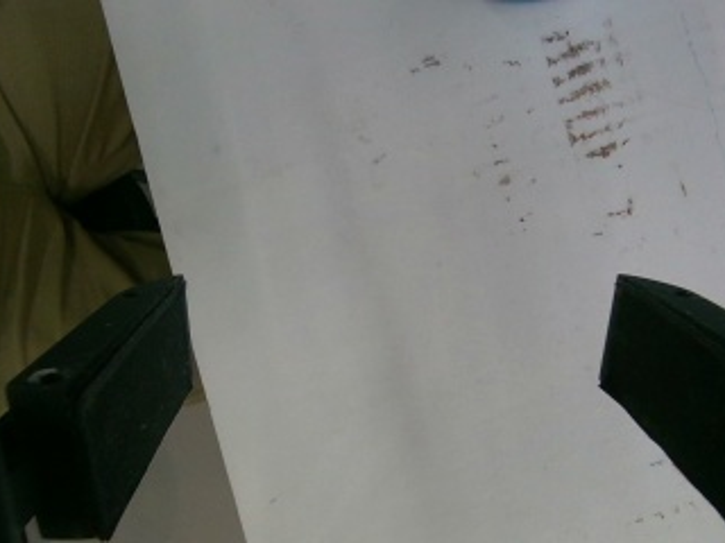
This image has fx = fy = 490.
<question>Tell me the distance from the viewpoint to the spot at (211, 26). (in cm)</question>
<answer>I'd say 26.0 centimeters.</answer>
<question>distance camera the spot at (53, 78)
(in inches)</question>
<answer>Looks like 14.9 inches.</answer>
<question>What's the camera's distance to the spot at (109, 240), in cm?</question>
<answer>44.0 centimeters from the camera.</answer>
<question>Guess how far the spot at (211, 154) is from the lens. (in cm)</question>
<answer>26.0 centimeters.</answer>
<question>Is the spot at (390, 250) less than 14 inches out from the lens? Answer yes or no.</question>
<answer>yes</answer>
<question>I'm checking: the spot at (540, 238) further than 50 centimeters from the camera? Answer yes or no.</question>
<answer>no</answer>
